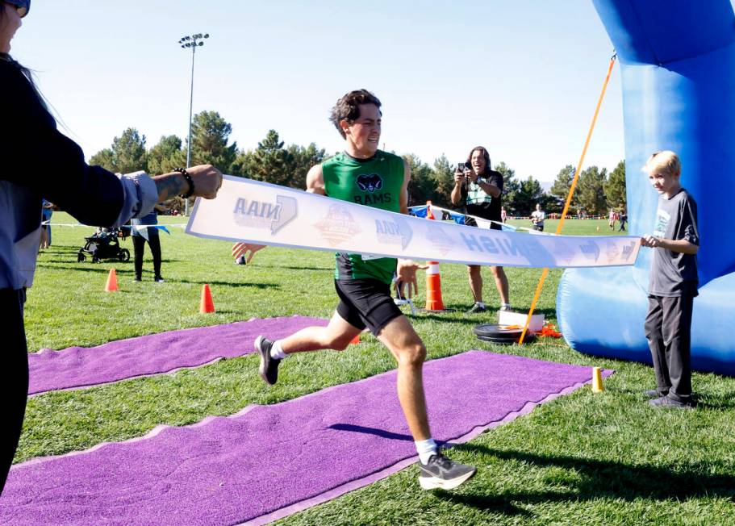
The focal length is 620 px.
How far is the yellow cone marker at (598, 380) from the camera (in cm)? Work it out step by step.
Opposite edges: (594, 366), (598, 393)
True size across the line of sight ≈ 22.4 cm
Apparent size = sqrt((598 - 594)^2 + (393 - 366)^2) = 27 px
Depth = focal length * true size / apparent size = 620 * 22.4 / 27 = 514.4 cm
